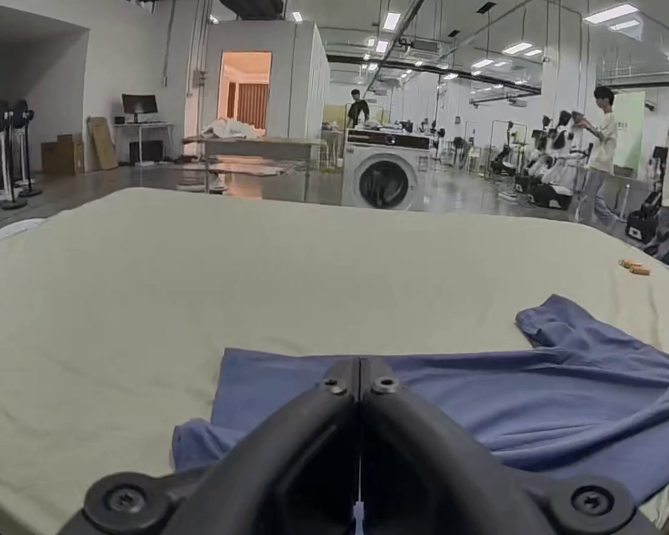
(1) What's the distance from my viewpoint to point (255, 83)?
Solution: The depth is 6.60 m.
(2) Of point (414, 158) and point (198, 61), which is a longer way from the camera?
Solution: Point (198, 61) sits farther back.
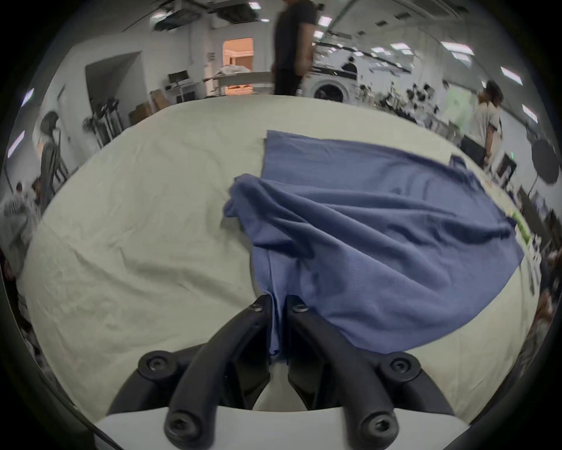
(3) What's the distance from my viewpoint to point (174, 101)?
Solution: The depth is 3.72 m.
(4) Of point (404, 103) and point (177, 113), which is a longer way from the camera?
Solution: Point (404, 103) sits farther back.
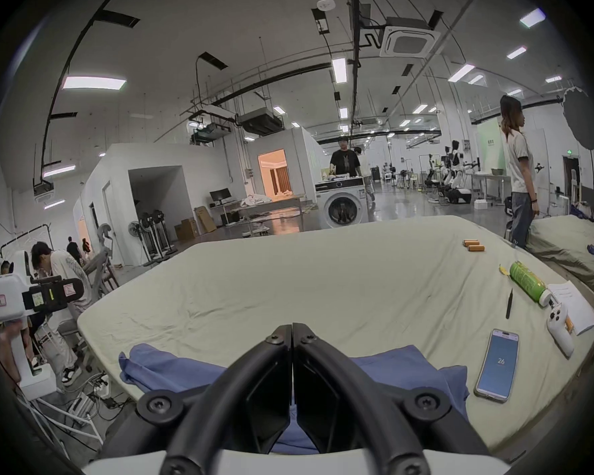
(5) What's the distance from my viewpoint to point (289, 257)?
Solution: The depth is 0.85 m.
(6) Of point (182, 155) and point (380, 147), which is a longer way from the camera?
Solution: Point (380, 147) sits farther back.
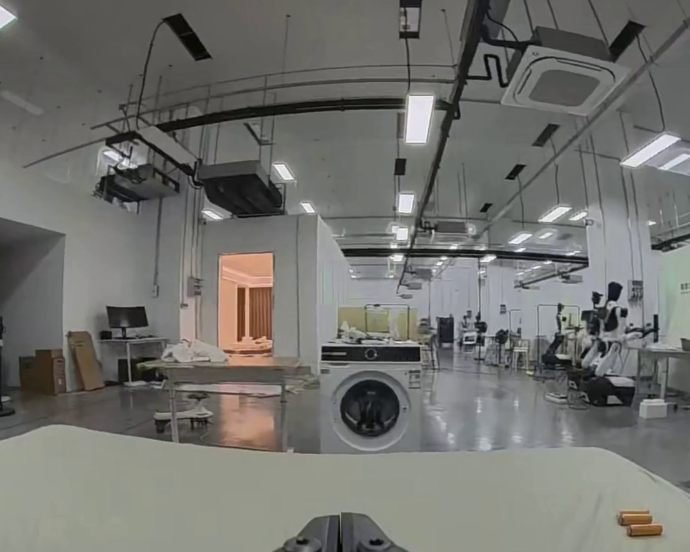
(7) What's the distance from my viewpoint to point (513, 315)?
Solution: The depth is 8.40 m.
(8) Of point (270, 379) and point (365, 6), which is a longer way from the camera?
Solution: Point (365, 6) sits farther back.
